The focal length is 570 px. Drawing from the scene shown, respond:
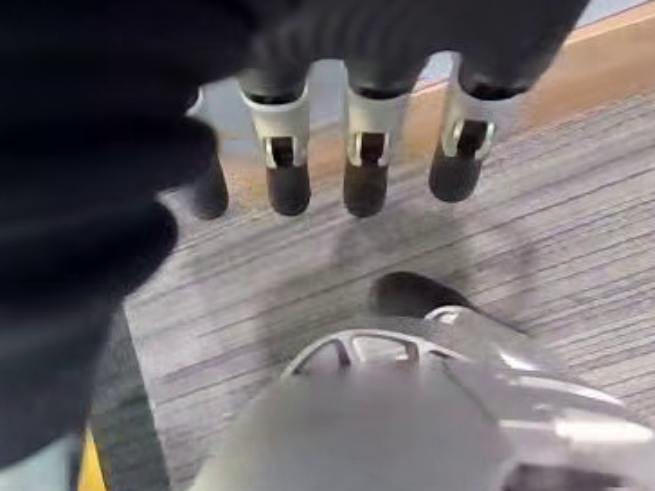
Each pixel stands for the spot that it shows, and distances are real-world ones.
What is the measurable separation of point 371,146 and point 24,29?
0.443ft

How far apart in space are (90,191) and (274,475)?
2.90 inches

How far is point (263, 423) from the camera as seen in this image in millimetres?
141

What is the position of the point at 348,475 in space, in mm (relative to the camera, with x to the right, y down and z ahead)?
(4, 48, 118)

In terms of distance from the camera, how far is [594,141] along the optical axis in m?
0.617

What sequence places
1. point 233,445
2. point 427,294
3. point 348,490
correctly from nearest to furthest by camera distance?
point 348,490 → point 233,445 → point 427,294

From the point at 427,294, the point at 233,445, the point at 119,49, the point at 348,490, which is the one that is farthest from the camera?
the point at 427,294

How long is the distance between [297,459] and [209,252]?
541 millimetres

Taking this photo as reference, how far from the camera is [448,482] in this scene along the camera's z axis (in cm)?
11.8

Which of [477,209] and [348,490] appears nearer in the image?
[348,490]

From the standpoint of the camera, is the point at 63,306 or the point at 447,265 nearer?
the point at 63,306

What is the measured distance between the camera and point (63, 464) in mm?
97

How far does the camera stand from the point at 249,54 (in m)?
0.097

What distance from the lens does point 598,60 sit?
46.3cm

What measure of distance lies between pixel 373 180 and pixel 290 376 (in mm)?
76

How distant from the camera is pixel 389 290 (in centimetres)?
60.9

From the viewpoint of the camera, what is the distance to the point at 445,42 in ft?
0.419

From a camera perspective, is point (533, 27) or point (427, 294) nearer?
point (533, 27)

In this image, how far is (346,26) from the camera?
114 mm

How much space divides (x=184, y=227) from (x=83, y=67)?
600 millimetres

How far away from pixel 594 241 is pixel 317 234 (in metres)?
0.287

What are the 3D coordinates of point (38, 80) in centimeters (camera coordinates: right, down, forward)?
(-3.6, -2.0, 6.8)

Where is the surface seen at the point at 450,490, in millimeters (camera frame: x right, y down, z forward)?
(24, 49, 115)
